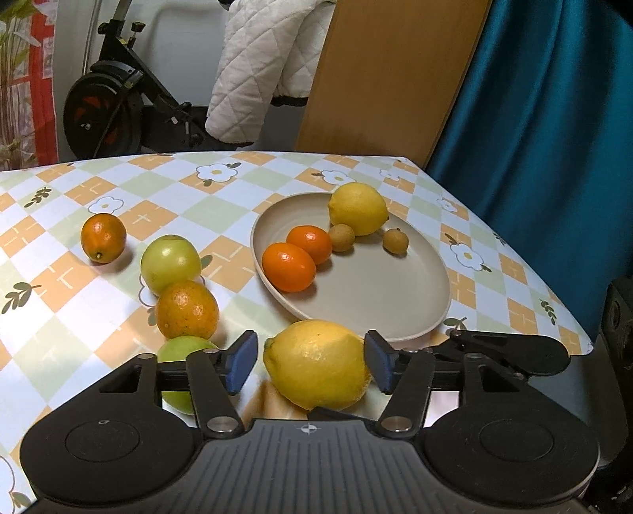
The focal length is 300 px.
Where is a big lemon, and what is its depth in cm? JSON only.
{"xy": [357, 206], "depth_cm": 28.7}
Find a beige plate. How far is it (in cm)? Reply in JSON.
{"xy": [366, 288], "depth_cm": 26.8}
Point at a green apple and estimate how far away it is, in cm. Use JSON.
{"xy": [170, 259], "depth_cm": 18.8}
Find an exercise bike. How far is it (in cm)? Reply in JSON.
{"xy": [108, 120], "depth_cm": 84.0}
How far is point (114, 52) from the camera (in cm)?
68.6
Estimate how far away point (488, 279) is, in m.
0.338
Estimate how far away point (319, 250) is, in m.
0.252
